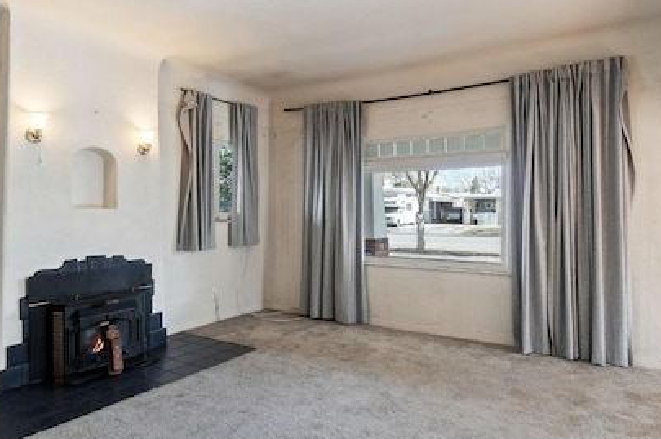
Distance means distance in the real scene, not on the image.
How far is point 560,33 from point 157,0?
319cm

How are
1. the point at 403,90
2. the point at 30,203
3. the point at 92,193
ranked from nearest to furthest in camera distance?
the point at 30,203 → the point at 92,193 → the point at 403,90

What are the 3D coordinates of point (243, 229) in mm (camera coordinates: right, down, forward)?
(-982, 108, 5372)

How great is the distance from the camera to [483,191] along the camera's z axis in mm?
4950

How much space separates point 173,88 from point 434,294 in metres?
3.30

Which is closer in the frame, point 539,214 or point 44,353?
point 44,353

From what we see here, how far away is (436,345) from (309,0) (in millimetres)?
3138

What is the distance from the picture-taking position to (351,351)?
4.28 meters

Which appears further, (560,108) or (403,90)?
(403,90)

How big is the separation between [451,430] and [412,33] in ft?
9.73

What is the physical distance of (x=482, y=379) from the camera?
144 inches

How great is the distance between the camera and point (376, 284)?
5324 millimetres

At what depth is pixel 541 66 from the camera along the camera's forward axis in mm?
4433

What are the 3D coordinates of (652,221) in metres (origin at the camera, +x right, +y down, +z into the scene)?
(2.49, 0.01, 4.02)

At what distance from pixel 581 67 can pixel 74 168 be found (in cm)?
425

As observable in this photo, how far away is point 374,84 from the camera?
528cm

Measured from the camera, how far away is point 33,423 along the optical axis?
269 centimetres

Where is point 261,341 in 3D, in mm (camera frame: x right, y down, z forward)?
(-650, 1137, 4495)

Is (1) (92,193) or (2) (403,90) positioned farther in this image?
(2) (403,90)

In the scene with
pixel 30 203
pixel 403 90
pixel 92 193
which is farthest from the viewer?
pixel 403 90

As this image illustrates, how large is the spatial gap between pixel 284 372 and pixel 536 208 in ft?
8.31

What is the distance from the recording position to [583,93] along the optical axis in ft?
13.6

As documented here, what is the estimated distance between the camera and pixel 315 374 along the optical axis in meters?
3.66
